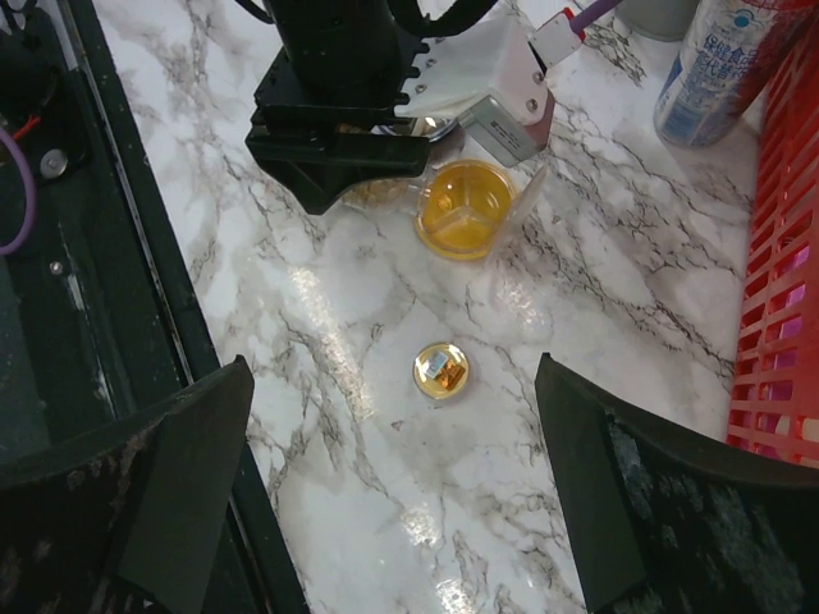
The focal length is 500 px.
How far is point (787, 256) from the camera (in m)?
0.245
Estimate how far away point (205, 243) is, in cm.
41.5
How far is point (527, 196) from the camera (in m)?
0.350
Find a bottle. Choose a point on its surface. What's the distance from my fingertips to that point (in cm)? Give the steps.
Where the fingertips would meet: at (392, 376), depth ≈ 14.9 cm
Bottle: at (737, 41), depth ≈ 25.1 cm
Ahead = object depth - fingertip depth = 25.1 - 14.9 = 10.2 cm
Right of the fingertips ≈ 17.0 cm
Down from the fingertips ≈ -15.5 cm
Total distance = sqrt(ahead^2 + right^2 + down^2) = sqrt(10.2^2 + 17.0^2 + (-15.5)^2) = 25.2 cm
